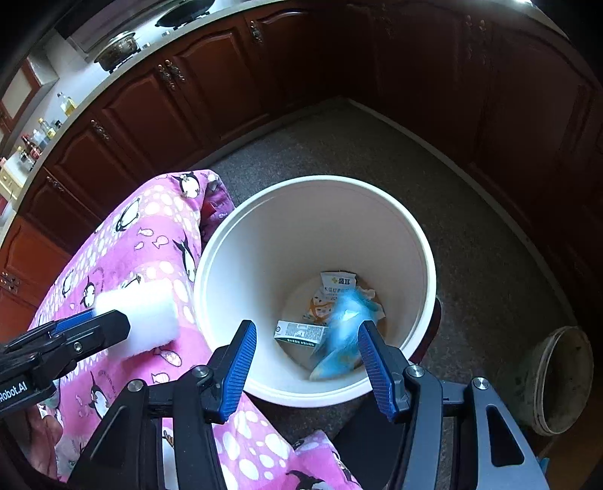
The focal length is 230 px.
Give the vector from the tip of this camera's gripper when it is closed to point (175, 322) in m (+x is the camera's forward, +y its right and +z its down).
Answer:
(0.013, -0.090, 0.001)

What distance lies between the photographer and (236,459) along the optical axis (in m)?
0.109

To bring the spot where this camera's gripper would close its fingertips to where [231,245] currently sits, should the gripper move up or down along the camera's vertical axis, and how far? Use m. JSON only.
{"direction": "up", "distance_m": 0.067}

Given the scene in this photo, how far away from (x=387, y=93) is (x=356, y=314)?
101.9 cm

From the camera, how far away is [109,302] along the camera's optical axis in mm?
105

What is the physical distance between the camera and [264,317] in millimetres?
404

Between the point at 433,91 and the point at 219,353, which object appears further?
the point at 433,91

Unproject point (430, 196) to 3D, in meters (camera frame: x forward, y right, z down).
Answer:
(0.751, 0.476, -0.268)

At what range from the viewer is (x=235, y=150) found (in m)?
1.144

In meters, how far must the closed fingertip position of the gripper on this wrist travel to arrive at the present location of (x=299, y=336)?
0.262

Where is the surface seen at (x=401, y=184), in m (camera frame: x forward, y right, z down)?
(0.807, 0.380, -0.324)

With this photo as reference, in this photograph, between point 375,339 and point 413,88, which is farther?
point 413,88

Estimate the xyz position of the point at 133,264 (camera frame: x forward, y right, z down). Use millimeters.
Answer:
(190, -172, -4)

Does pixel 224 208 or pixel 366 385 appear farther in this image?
pixel 224 208

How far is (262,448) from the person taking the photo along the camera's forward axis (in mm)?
130

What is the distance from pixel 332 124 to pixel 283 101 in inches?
11.73

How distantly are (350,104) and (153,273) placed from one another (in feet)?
4.686

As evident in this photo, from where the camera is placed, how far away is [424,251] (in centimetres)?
21.3

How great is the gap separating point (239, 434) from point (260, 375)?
0.111 metres

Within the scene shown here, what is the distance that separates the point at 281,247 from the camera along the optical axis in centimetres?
38.1

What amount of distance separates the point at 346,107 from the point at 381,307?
49.18 inches

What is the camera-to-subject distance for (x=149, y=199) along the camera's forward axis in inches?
9.49

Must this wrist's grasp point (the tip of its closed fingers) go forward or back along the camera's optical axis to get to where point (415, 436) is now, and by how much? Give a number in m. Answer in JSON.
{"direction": "back", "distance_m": 0.084}

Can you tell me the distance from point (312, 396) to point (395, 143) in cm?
108.5

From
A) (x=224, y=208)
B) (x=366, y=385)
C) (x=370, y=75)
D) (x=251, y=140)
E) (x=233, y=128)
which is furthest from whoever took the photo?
(x=251, y=140)

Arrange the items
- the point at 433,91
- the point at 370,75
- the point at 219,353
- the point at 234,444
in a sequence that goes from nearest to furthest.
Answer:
1. the point at 219,353
2. the point at 234,444
3. the point at 433,91
4. the point at 370,75

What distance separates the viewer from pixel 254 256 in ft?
1.145
